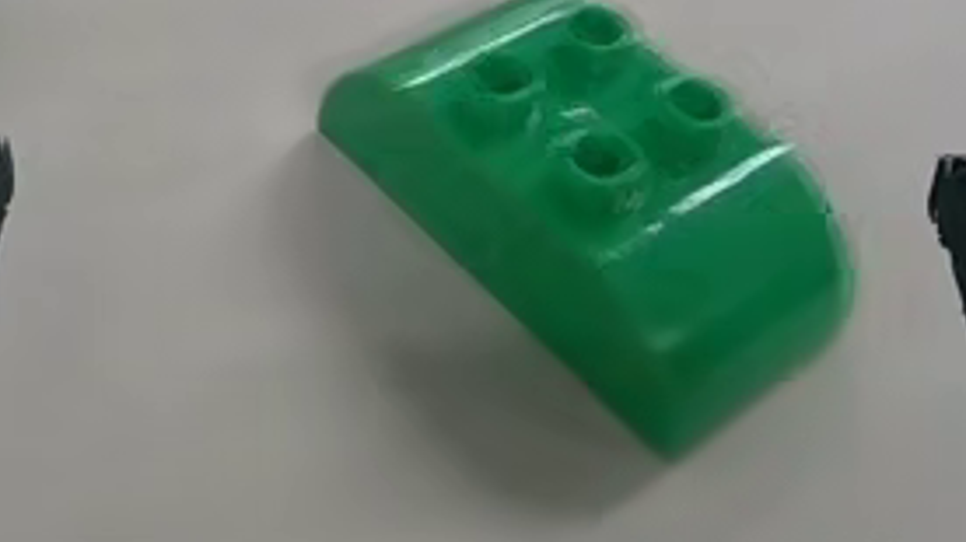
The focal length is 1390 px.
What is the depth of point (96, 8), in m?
0.200
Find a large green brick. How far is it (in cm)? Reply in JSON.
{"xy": [596, 201], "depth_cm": 14.9}
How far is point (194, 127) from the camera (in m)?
0.183
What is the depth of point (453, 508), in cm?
14.3
